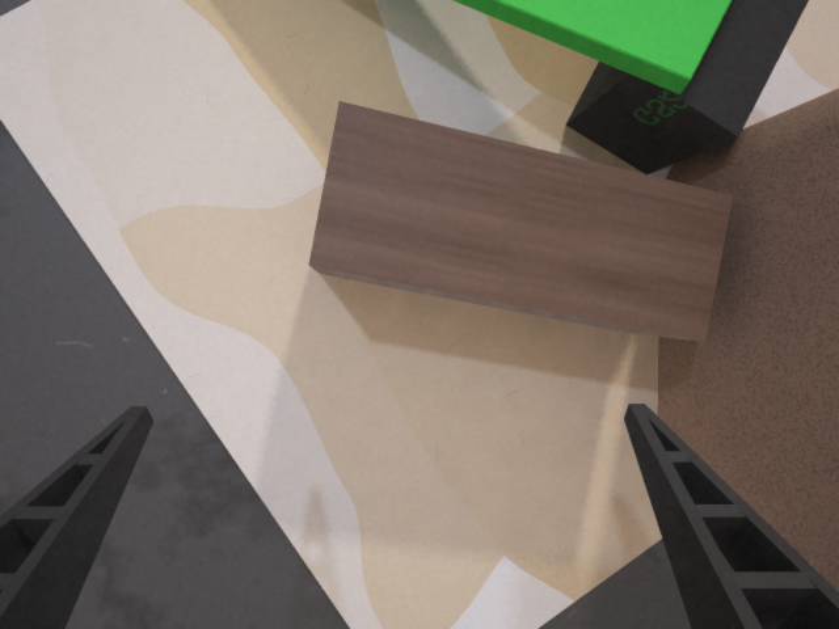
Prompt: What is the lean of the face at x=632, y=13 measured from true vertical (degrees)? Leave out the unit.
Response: 74

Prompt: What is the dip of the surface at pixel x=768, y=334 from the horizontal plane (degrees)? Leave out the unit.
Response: 90

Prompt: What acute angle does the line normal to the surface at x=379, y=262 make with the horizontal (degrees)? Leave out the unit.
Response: 90

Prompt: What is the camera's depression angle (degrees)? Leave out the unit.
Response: 82

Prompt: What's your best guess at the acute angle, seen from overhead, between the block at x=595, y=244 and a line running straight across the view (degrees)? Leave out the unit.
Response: 11

